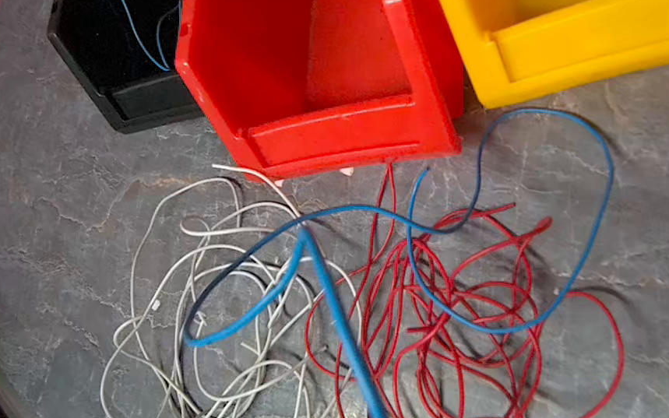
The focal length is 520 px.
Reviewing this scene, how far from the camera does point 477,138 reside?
0.240 metres

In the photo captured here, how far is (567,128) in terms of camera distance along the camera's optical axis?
0.214 metres

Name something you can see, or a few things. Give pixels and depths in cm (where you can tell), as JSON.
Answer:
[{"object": "blue strand", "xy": [339, 317]}, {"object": "black bin", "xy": [143, 103], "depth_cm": 34.3}, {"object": "red bin", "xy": [351, 134], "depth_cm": 23.9}]

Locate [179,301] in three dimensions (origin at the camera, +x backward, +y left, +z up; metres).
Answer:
(-0.335, 0.087, -0.050)

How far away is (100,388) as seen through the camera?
0.379 meters

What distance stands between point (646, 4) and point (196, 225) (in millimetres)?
280

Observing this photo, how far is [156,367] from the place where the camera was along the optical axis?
0.338 meters

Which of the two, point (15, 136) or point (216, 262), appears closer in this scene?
point (216, 262)

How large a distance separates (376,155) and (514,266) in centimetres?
7.6

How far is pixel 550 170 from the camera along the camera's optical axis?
0.216 meters

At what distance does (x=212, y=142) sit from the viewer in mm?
359

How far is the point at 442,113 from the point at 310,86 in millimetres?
121

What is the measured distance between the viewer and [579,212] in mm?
205

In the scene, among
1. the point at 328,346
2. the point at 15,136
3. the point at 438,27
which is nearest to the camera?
the point at 438,27

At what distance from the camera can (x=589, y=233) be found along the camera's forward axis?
0.201 m

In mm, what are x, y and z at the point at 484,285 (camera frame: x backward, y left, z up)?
(-224, -67, -31)

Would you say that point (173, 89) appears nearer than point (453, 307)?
No

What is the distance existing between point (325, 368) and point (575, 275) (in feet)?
0.434
